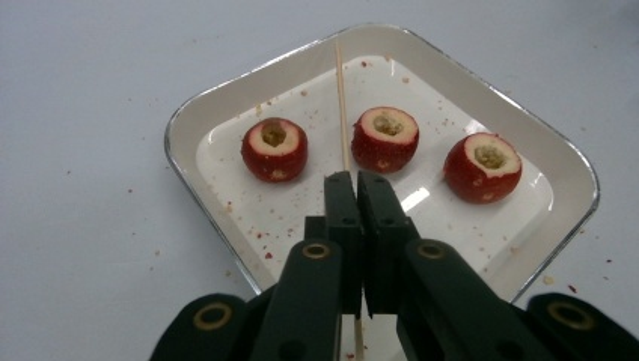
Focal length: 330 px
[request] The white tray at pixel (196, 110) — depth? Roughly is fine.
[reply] 0.15 meters
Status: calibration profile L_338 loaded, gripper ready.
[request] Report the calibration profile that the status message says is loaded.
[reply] L_338
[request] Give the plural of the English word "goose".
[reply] Geese
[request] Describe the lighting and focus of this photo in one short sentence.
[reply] The photo is dimly lit and a little soft, with a bright reflection on a shiny surface.
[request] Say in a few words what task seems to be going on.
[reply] Skewering cored red fruit
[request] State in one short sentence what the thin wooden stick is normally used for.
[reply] It is normally used for skewering pieces of food.
